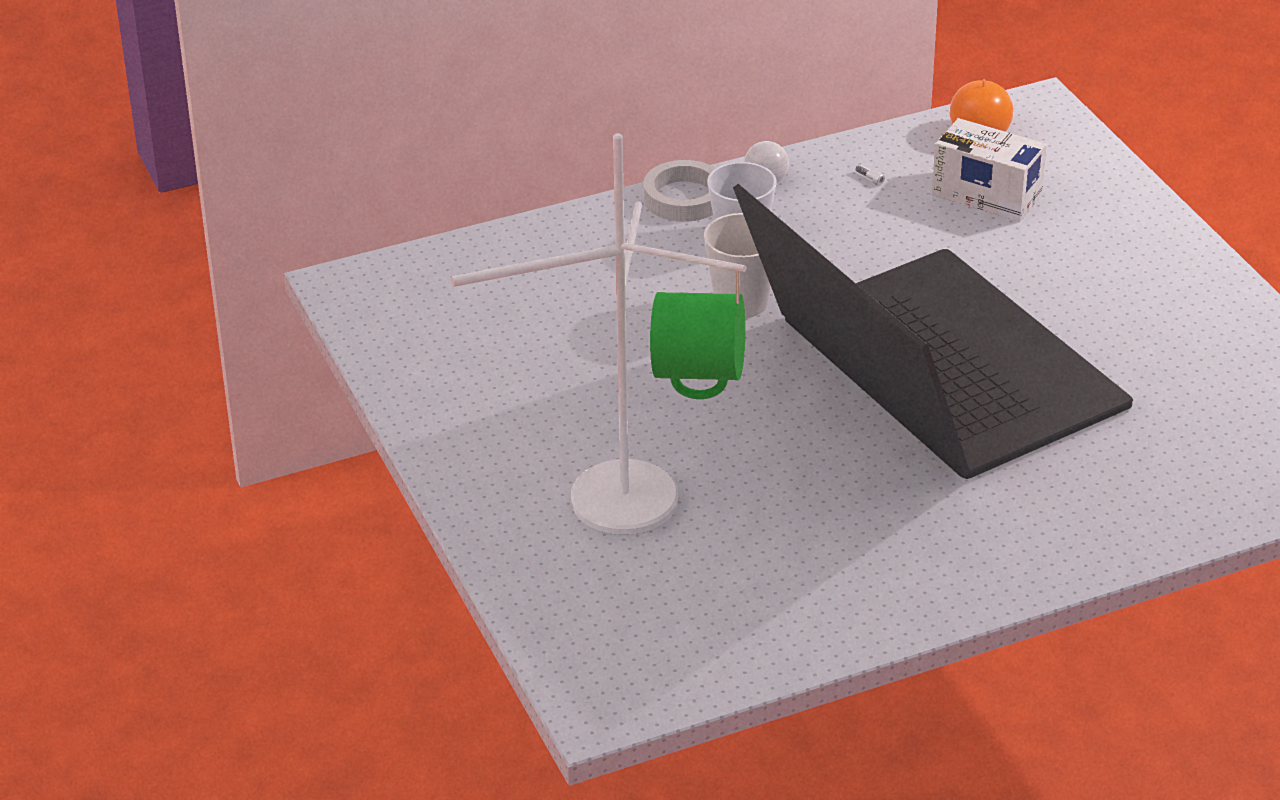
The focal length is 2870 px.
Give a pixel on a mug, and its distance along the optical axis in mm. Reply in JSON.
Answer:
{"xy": [697, 339], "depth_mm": 2873}

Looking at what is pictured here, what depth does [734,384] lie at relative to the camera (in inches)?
130.89

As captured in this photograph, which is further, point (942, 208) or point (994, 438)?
point (942, 208)

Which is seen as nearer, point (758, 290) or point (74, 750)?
point (758, 290)

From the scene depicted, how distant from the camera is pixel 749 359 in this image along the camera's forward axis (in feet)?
11.028

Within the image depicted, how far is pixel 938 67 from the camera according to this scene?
5.000 m

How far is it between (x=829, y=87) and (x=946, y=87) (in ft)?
2.776

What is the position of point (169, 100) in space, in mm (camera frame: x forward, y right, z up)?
(4625, -757, 482)

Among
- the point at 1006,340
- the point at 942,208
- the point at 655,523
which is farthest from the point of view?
the point at 942,208

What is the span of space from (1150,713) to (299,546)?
1.196m

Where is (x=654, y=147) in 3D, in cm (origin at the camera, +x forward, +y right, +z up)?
(408.1, 2.1, 35.9)

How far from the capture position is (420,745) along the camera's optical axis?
12.217 feet

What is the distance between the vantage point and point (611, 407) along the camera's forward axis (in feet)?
10.806

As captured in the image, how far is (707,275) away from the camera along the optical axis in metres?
3.493

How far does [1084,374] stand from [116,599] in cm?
142.0

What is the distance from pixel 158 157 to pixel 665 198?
137.6 cm

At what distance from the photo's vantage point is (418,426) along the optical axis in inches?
128.77

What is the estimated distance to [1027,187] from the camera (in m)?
3.556
